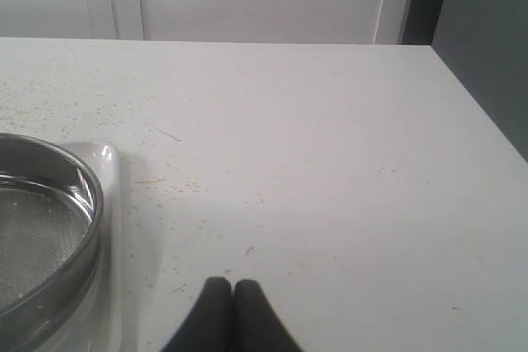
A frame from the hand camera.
Say whether the arm needs to shift left or right to align with the sieve.
Answer:
Left
Check whether the tray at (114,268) sits less than 16cm away from the jaw tips. (yes/no)
Answer:
No
How far does the TCP still need to travel forward to reach the level of the sieve (centimetres)?
Answer:
Roughly 22.5cm
